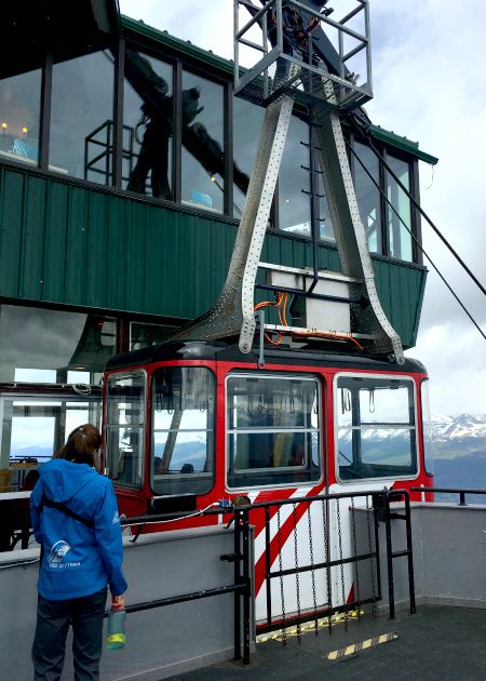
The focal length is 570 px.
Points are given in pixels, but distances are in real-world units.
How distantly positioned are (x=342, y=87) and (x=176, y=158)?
11.9 ft

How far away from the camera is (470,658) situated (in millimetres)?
4477

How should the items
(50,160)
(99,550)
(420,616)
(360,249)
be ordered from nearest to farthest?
(99,550)
(420,616)
(360,249)
(50,160)

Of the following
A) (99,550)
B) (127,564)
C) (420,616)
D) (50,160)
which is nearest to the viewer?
(99,550)

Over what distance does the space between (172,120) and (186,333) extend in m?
4.80

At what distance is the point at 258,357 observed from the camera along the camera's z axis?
18.1 ft

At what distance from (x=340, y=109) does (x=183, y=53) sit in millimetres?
4017

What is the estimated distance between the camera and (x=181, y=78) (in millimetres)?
9961

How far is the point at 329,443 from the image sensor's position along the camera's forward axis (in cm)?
592

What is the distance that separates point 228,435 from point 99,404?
401 centimetres

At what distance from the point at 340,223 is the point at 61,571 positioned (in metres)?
5.49

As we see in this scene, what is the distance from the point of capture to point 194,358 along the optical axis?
5184 mm

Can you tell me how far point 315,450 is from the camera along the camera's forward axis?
19.4ft

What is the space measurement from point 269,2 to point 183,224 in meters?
3.97

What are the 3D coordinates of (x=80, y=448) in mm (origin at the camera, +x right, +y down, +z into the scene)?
(-934, 618, 3270)

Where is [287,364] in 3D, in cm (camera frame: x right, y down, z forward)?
(45, 24, 572)

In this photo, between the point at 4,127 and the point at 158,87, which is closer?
the point at 4,127

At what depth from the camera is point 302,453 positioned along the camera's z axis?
19.2 feet

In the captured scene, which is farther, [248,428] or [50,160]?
[50,160]

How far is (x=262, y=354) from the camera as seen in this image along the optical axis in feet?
18.1

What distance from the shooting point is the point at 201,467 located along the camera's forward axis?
5.17 metres

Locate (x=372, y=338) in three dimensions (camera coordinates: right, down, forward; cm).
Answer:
(156, -2, 686)

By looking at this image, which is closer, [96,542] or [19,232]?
[96,542]
